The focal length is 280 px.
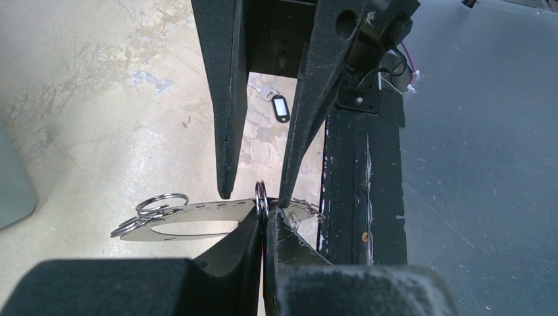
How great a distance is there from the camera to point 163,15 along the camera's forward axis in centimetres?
47.1

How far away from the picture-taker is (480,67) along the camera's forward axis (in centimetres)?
52.6

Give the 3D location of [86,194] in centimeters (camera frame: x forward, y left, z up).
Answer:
(32.8, 23.1, -4.0)

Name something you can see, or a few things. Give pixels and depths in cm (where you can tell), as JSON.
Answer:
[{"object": "black plastic tag", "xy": [281, 108], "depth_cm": 42.1}, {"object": "small silver split ring", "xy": [261, 195]}]

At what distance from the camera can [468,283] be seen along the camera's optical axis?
34.4cm

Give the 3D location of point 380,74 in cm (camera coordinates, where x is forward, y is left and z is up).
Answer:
(47.4, -16.4, 14.4)

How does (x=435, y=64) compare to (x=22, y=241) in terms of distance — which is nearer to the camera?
(x=22, y=241)

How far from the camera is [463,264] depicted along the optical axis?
1.160 feet

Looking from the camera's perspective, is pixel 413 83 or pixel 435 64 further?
pixel 435 64

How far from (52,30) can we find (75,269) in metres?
0.548

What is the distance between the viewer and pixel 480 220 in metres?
0.385

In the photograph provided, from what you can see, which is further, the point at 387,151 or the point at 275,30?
the point at 387,151

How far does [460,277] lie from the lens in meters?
0.346

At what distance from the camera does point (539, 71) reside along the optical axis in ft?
1.798

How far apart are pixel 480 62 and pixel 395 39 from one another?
11.27 inches

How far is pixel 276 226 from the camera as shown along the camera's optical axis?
0.354ft

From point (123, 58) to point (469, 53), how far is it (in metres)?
0.613

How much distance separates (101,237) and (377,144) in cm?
37.2
